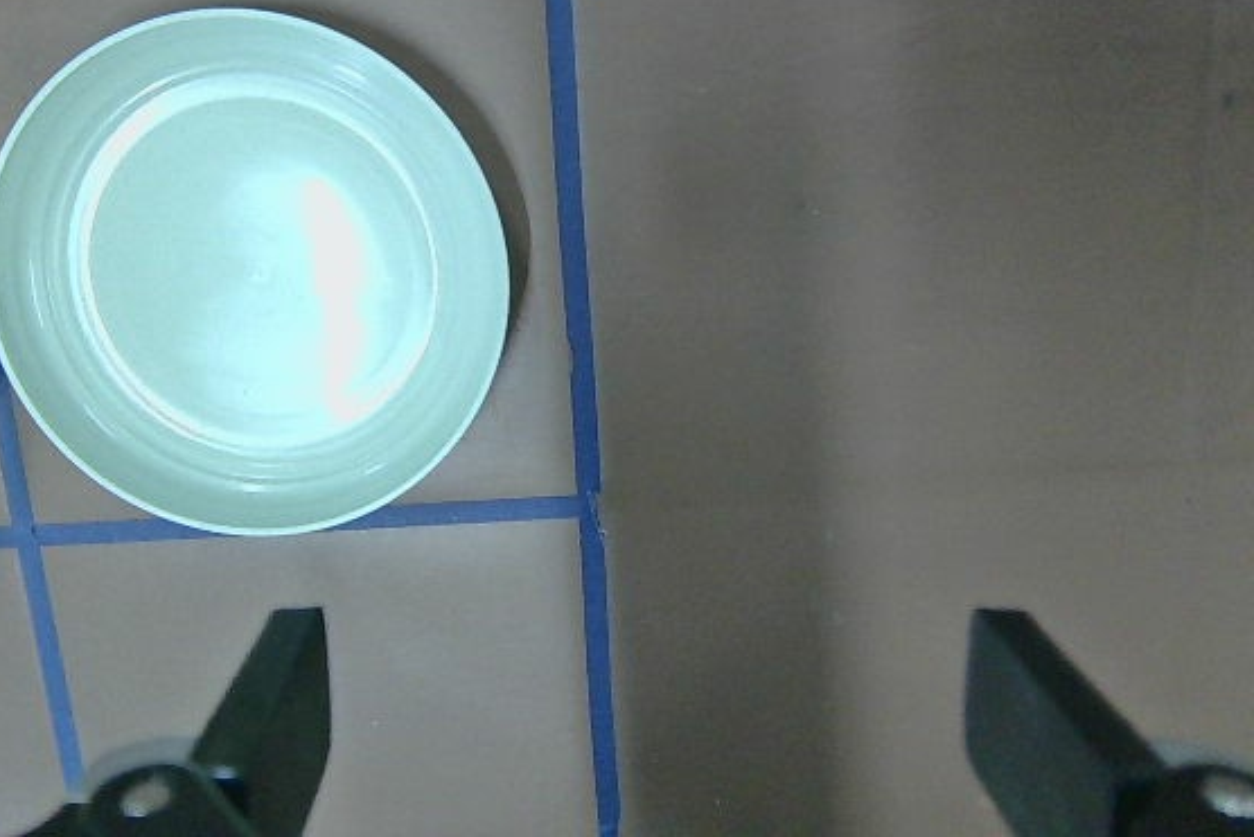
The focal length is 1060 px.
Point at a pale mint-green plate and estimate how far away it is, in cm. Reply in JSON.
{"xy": [244, 251], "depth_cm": 41.1}
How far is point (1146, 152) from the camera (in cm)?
39.6
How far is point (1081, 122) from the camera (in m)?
0.39
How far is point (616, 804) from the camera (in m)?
0.47
